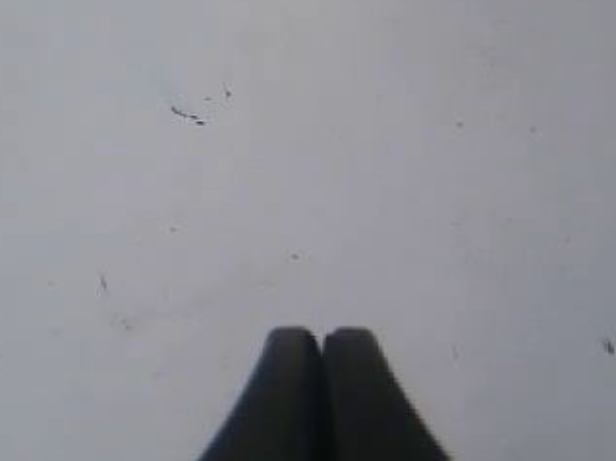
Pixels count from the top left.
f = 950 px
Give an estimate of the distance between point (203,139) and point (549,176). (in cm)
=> 12
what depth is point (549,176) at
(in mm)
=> 322
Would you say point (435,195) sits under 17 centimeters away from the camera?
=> No.
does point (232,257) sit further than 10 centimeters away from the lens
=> Yes.
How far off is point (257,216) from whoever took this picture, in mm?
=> 310
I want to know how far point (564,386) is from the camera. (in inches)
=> 10
